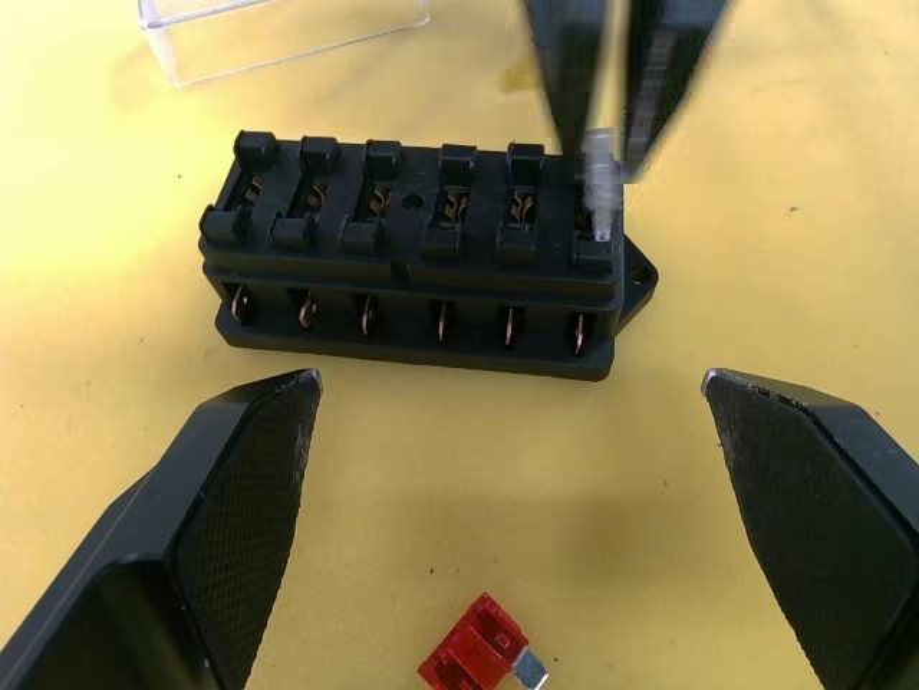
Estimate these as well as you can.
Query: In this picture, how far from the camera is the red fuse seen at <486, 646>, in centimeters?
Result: Its depth is about 11 cm.
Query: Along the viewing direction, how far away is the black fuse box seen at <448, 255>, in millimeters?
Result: About 123 mm.
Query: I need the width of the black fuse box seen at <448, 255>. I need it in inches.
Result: Around 2 in across.
